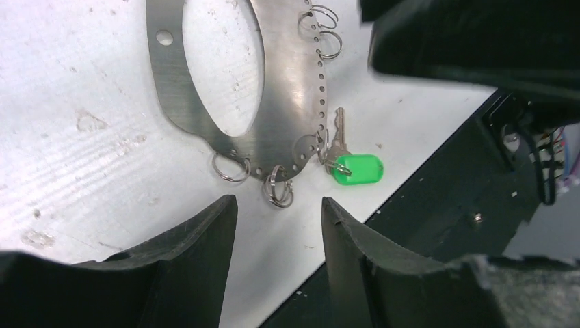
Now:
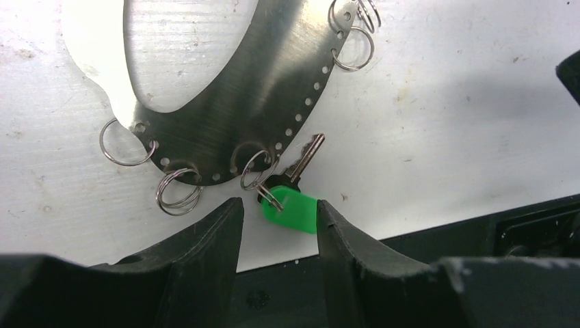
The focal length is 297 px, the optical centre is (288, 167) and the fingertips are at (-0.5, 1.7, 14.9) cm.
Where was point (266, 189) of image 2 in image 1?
[333, 160]
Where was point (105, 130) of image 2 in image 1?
[216, 163]
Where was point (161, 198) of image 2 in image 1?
[275, 197]
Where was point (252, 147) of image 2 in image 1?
[305, 136]
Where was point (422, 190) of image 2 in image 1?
[421, 117]
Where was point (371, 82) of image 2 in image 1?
[349, 60]
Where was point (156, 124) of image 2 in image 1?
[241, 147]
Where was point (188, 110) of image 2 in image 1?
[255, 128]
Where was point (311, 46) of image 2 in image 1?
[303, 53]
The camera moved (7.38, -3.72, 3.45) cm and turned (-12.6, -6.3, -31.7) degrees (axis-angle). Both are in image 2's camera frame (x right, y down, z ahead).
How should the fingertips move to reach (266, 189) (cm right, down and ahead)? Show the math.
Same point in image 1: (333, 160)
Lens distortion: small
Without the rotation = (333, 160) rotated by (12.6, 6.3, 31.7) degrees = (382, 131)
Parallax in x = 382 - 266 = 116 px
Pixels from centre = 382 - 288 = 94 px
Depth = (focal length · move right - pixels from centre · move ahead) / parallax = (297 · 7.38 - 94 · 3.45) / 116 = (2191.86 - 324.3) / 116 = 1867.56 / 116 = 16.1 cm
Right of the camera = (x - centre x) · depth / focal length = (266 - 288) · 16.1 / 297 = -1.2 cm
Down from the camera = (y - centre y) · depth / focal length = (189 - 167) · 16.1 / 297 = 1.2 cm
Offset = (right, down, depth) - fingertips = (-1.2, 1.2, 16.1) - (-0.5, 1.7, 14.9) = (-0.7, -0.5, 1.2) cm
Between the fingers? maybe
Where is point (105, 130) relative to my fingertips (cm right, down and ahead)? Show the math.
Same point in image 1: (216, 163)
Lens distortion: small
Without the rotation = (216, 163) rotated by (12.6, 6.3, 31.7) degrees = (277, 71)
Parallax in x = 277 - 105 = 172 px
Pixels from centre = 277 - 288 = -11 px
Depth = (focal length · move right - pixels from centre · move ahead) / parallax = (297 · 7.38 - (-11) · 3.45) / 172 = (2191.86 - (-37.95)) / 172 = 2229.81 / 172 = 13.0 cm
Right of the camera = (x - centre x) · depth / focal length = (105 - 288) · 13.0 / 297 = -8.0 cm
Down from the camera = (y - centre y) · depth / focal length = (130 - 167) · 13.0 / 297 = -1.6 cm
Offset = (right, down, depth) - fingertips = (-8.0, -1.6, 13.0) - (-0.5, 1.7, 14.9) = (-7.5, -3.3, -1.9) cm
Between the fingers? no
